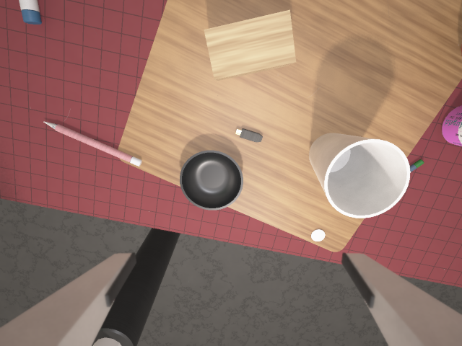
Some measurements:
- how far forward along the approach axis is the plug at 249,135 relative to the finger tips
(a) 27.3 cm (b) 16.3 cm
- a
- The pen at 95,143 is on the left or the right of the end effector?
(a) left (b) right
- a
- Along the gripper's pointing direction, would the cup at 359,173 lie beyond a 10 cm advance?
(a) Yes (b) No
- a
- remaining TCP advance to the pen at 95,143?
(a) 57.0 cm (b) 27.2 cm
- b
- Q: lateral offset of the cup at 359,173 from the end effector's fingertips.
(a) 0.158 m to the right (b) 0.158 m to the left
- a
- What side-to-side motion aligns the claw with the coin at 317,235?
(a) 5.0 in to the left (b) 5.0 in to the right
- b
